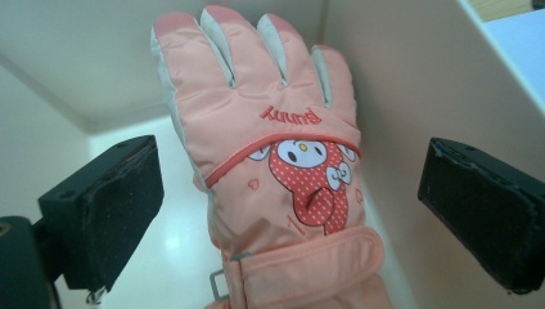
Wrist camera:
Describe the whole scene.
A padded pink glove with a cartoon picture on it lies inside a white container, with its fingers pointing toward the top of the view. Black gripper pads reach in from the left and right, with the glove between them. A bit of a light brown surface shows in the top right corner.

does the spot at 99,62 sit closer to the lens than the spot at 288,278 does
no

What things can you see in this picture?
I can see a pink padded glove, a white box or bin holding it, and two black gripper pads.

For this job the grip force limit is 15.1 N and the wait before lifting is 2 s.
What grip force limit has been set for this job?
The grip force limit is 15.1 N.

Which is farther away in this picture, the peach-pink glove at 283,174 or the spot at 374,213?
the spot at 374,213

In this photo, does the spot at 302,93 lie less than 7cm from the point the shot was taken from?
no

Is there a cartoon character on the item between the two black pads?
Yes, there is a cartoon character with a white face and a red dotted hood on it.

